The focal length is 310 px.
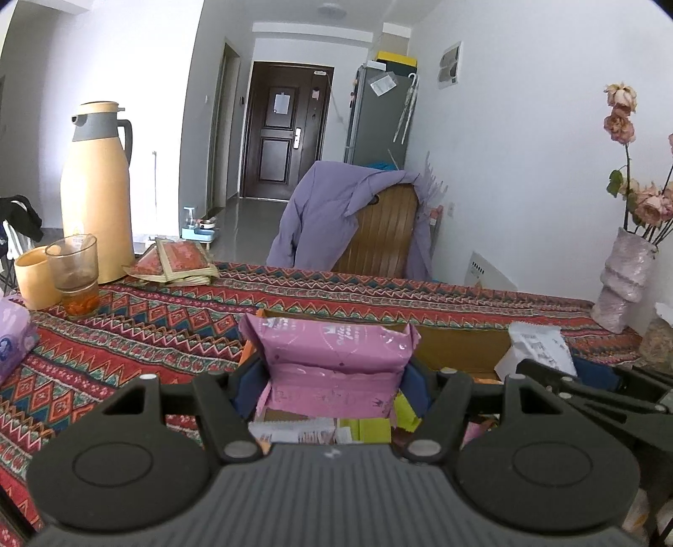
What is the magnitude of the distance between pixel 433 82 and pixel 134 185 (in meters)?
2.68

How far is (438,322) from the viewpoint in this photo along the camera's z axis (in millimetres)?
499

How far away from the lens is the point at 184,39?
1.80 m

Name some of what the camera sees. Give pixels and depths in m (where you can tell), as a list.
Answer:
- cup [35, 277]
- pink snack pack [332, 361]: 0.128 m
- open cardboard box [458, 344]: 0.359 m
- yellow thermos [95, 189]: 0.385 m
- glass [78, 274]
- tissue pack [13, 341]

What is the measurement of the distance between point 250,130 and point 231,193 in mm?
995

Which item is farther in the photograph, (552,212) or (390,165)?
(390,165)

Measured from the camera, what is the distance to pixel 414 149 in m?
2.59

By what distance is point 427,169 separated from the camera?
2.26 m

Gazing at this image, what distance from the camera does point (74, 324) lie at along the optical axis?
1.088 ft

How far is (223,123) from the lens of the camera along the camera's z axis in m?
3.37

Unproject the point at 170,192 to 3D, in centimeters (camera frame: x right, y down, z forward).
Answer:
(-139.7, -74.8, 235.4)

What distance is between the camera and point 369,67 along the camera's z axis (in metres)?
2.43

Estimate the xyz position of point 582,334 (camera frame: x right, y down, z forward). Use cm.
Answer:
(53.2, 11.5, 51.0)

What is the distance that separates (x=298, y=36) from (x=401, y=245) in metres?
4.05

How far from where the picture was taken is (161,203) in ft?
7.80

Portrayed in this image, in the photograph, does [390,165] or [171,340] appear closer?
[171,340]

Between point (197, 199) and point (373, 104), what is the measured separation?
6.408 ft

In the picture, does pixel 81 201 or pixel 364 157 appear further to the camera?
pixel 364 157
